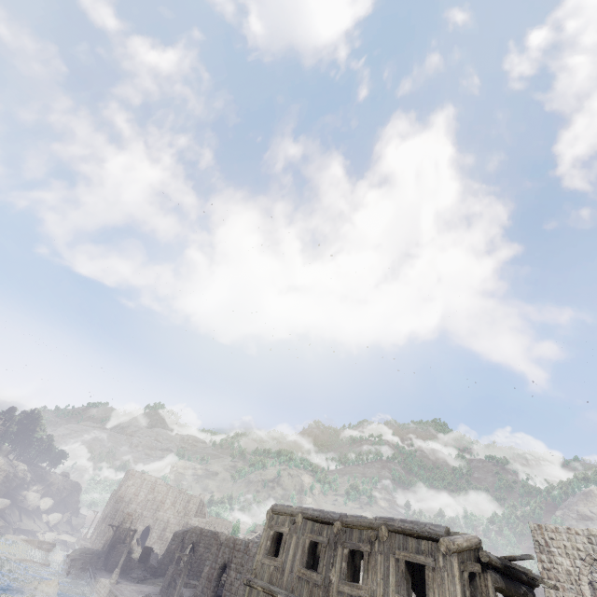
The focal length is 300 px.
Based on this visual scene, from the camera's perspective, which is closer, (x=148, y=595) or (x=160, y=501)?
(x=148, y=595)

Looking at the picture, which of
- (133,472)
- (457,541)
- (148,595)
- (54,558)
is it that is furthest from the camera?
(133,472)

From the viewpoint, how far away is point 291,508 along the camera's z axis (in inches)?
562

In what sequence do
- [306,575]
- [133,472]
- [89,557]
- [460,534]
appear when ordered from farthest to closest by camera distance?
[133,472] → [89,557] → [306,575] → [460,534]

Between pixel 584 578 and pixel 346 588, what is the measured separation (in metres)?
17.9

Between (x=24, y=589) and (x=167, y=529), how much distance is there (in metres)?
37.6

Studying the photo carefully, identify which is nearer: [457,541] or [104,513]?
[457,541]

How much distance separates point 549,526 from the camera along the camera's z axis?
65.0ft

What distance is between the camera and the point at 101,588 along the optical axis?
104 ft

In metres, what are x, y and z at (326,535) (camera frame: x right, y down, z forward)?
(1.18, 9.85, 12.39)

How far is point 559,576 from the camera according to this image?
18.3 m

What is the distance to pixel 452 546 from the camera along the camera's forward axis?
934cm

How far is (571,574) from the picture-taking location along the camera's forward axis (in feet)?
59.2

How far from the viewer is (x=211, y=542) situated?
4819cm

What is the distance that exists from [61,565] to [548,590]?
56.3 m

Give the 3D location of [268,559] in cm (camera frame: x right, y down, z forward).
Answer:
(-137, 1176, 1346)

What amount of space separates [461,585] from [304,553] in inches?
243

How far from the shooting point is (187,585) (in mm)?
34562

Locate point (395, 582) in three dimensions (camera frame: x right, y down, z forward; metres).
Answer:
(3.17, 9.32, 9.80)

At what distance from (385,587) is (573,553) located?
17587mm

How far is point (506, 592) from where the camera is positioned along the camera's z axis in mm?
10438

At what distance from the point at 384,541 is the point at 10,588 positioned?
4106 centimetres

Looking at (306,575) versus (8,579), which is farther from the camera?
(8,579)
